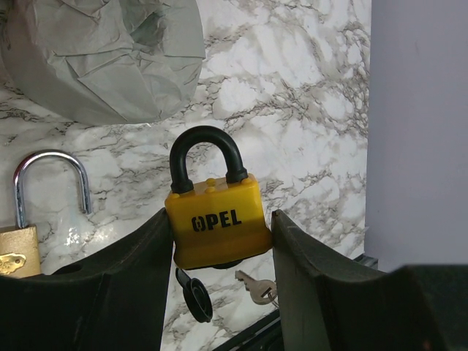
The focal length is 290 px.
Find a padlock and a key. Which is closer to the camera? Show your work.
Padlock: pixel (216, 217), depth: about 12.8 cm
Key: pixel (262, 290), depth: about 18.9 cm
Comparison: 12.8 < 18.9
Closer: padlock
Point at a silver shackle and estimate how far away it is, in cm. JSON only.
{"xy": [33, 157], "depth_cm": 22.3}
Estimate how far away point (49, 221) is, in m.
0.24
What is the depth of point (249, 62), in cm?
37.9
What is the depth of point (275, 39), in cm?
40.8
